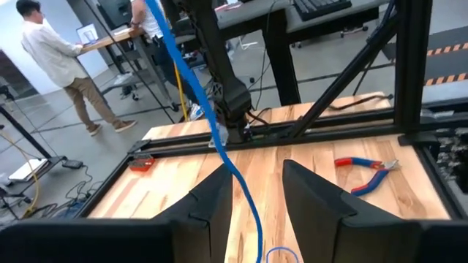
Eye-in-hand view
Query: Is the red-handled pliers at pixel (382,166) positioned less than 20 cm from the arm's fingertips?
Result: No.
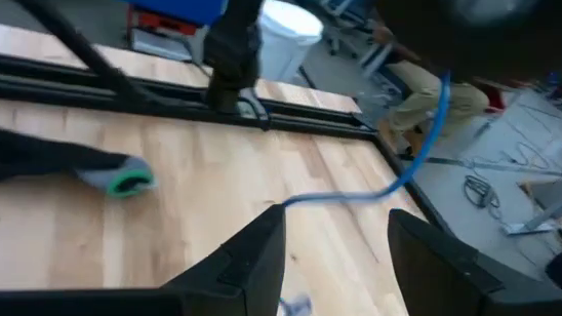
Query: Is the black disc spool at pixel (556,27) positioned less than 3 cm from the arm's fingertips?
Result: No.
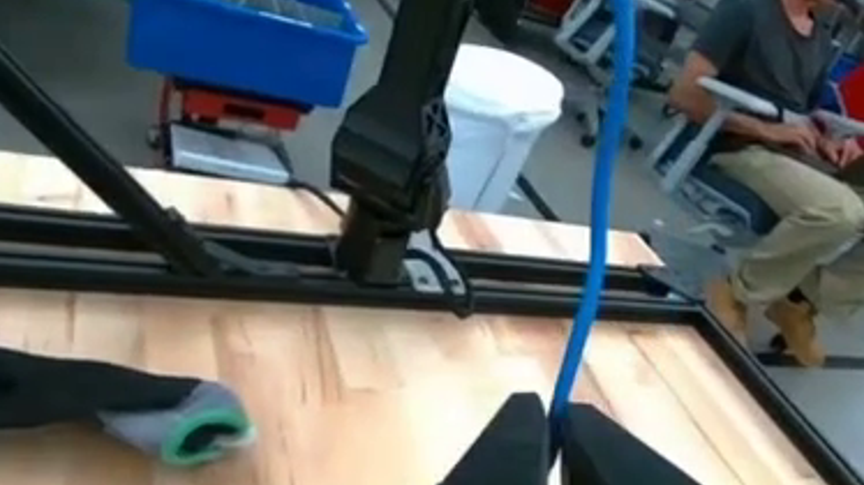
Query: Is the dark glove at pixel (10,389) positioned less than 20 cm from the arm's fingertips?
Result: No.
